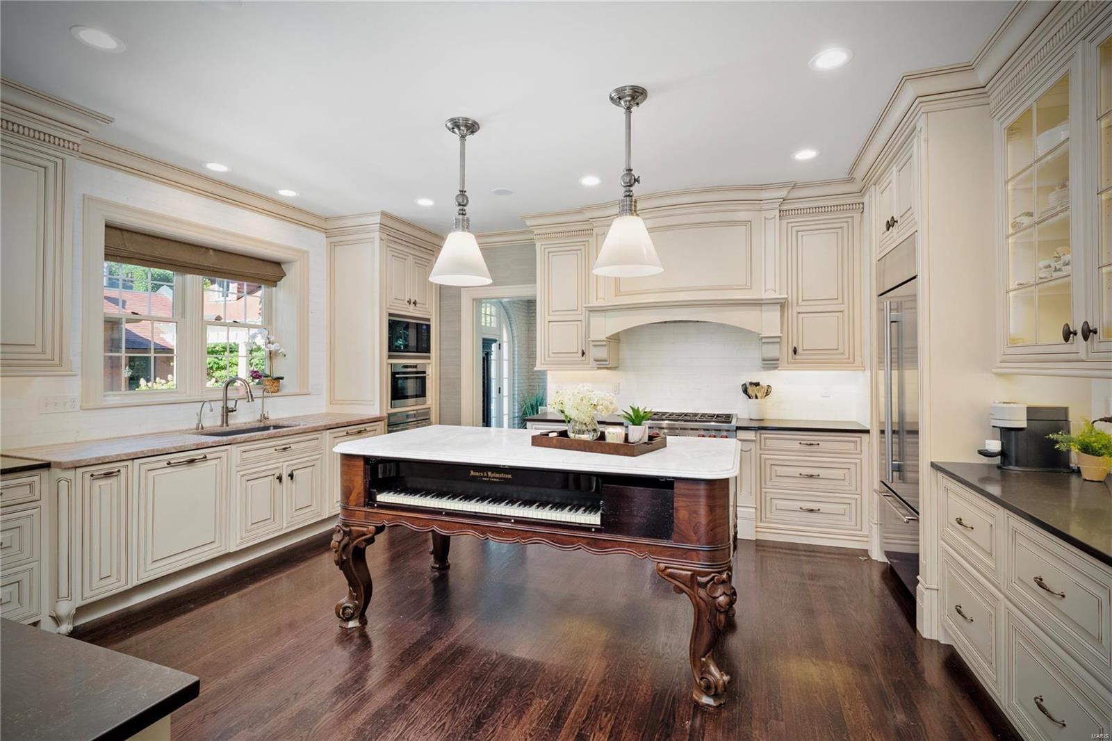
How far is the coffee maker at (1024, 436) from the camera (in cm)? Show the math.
Endpoints: (978, 452), (1067, 452)
Real size ≈ 43.5 cm
Size in pixels = 1067 − 978 = 89 px
Focal length ≈ 490 px
Distance from the camera = focal length × real size / size in pixels = 490 × 43.5 / 89 = 239.5 cm
